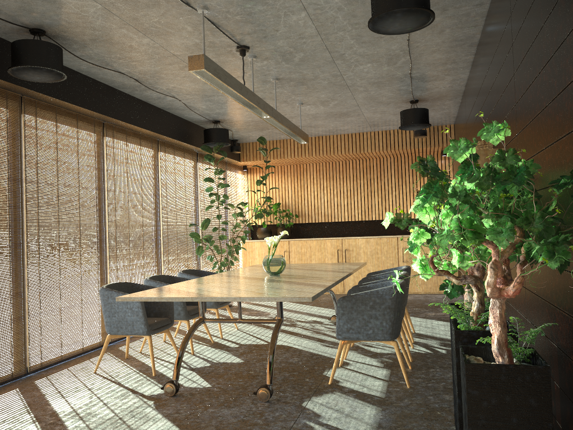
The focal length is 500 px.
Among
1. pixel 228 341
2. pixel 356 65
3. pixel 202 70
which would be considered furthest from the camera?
pixel 228 341

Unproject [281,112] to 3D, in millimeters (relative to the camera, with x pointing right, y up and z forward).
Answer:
(-91, 1754, 8524)

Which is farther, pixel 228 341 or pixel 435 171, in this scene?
pixel 228 341

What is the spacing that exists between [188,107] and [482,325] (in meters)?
6.12

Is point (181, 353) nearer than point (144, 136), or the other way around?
point (181, 353)

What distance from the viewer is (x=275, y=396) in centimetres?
443

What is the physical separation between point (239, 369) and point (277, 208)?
668 centimetres

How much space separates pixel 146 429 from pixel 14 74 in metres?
3.47

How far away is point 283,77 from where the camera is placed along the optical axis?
6.56 meters

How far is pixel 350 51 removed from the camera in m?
5.70

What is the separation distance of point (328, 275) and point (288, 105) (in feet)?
11.1

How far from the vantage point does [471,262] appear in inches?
95.5

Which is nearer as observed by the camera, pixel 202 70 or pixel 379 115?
pixel 202 70

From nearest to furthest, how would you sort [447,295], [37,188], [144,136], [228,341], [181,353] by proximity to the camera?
[447,295]
[181,353]
[37,188]
[228,341]
[144,136]

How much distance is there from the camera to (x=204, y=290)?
4.72m

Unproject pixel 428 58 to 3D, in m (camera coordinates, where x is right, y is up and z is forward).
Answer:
(1.72, 1.90, 6.03)

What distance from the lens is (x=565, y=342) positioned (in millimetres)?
2563

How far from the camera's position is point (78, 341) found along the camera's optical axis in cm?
618

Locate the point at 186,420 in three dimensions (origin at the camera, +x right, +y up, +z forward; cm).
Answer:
(-80, -163, 394)

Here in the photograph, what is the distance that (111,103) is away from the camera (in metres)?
6.65

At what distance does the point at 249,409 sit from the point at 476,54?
462 centimetres

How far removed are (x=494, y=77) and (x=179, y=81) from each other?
12.9 feet

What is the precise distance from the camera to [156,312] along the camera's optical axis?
584 cm
